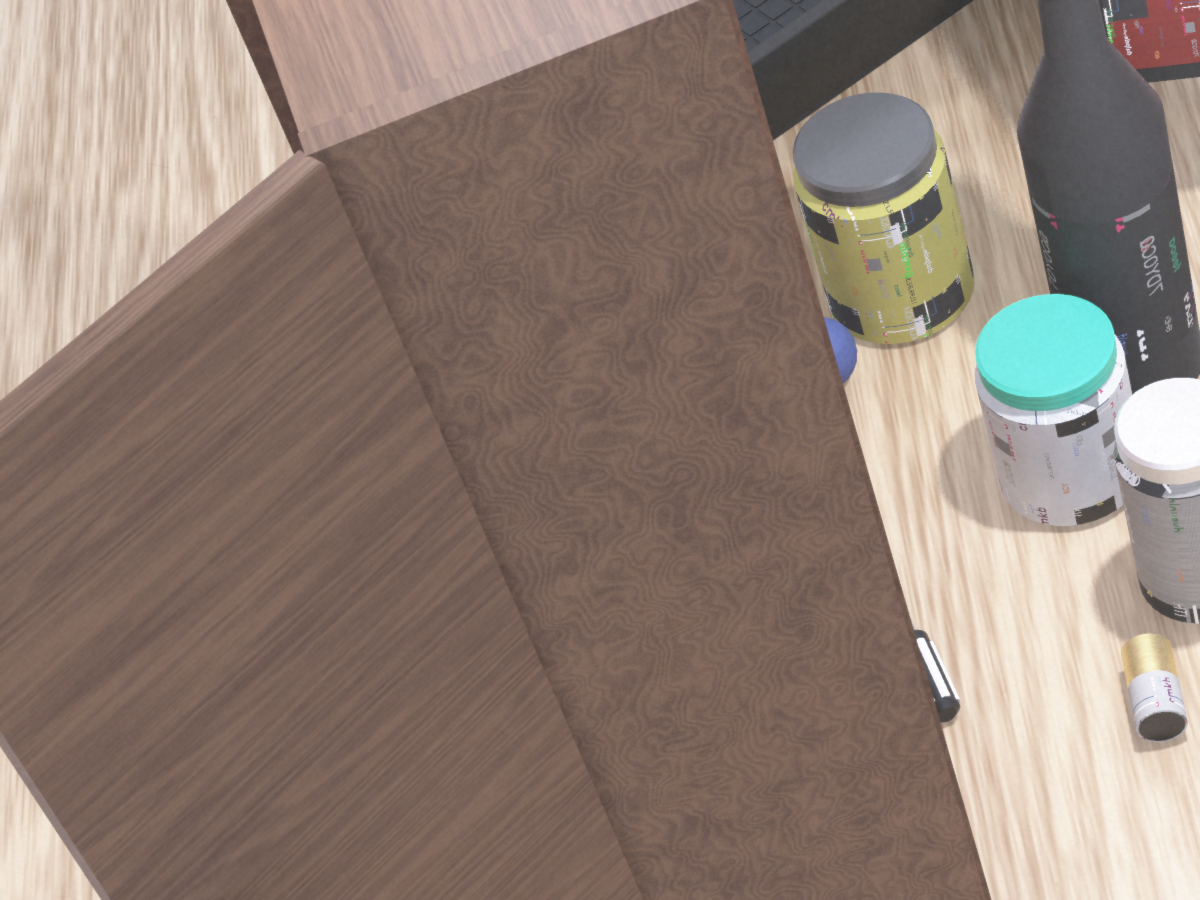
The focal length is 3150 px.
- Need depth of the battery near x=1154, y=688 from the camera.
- About 158 centimetres.
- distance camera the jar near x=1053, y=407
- About 162 centimetres.
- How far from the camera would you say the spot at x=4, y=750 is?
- About 112 centimetres.
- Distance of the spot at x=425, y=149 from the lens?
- About 111 centimetres.
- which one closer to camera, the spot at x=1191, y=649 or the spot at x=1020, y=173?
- The spot at x=1191, y=649.
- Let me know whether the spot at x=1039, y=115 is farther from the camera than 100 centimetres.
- Yes.
